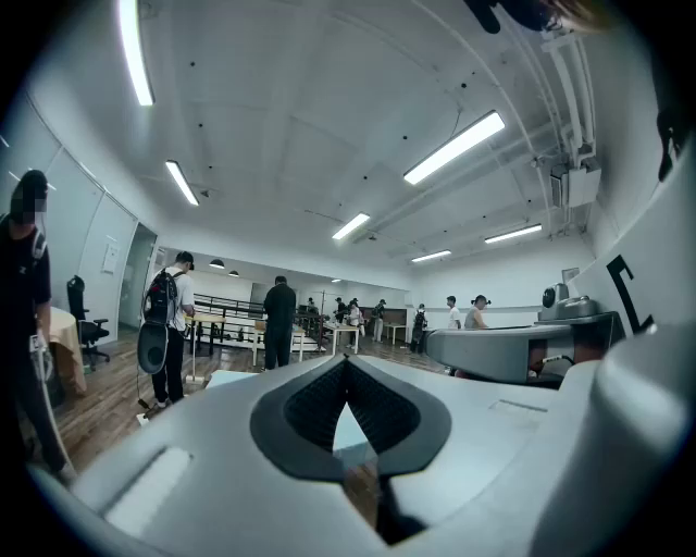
Query: What is the direct line distance between the spot at [212, 262] and the spot at [225, 296]?
[A] 16.9 m
[B] 8.6 m
[C] 4.4 m
[D] 2.2 m
Result: D
Query: What is the direct line distance between the spot at [207, 226] and the spot at [247, 221]?
[A] 1.0 m
[B] 3.9 m
[C] 2.0 m
[D] 0.5 m
Result: A
Query: What is the direct line distance between the spot at [294, 233] and the spot at [322, 349]?
[A] 3.3 m
[B] 6.1 m
Result: A
Query: How far from the camera would you say the spot at [207, 226] is?
[A] 3.2 m
[B] 2.3 m
Result: A
